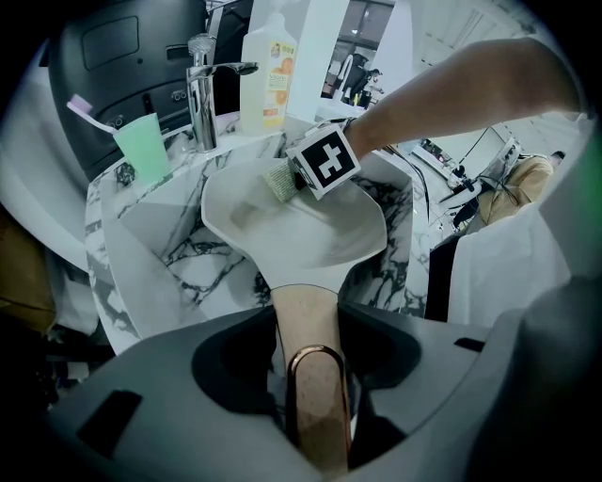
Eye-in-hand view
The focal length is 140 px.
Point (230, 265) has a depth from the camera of 9.7in.
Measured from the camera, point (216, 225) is 6.2in away.
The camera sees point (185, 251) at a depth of 9.5in.
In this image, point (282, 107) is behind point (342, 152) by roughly 4.0in.
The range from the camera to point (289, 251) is 10.6in.
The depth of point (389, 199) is 11.7in.
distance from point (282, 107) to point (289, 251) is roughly 12.8in
